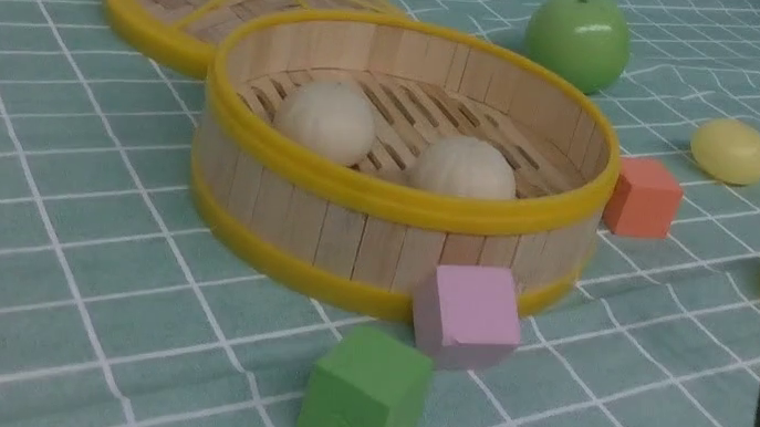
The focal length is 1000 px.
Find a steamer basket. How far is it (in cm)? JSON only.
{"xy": [341, 231], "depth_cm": 42.5}
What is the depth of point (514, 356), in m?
0.44
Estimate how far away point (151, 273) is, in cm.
42.1
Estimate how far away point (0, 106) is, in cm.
50.5
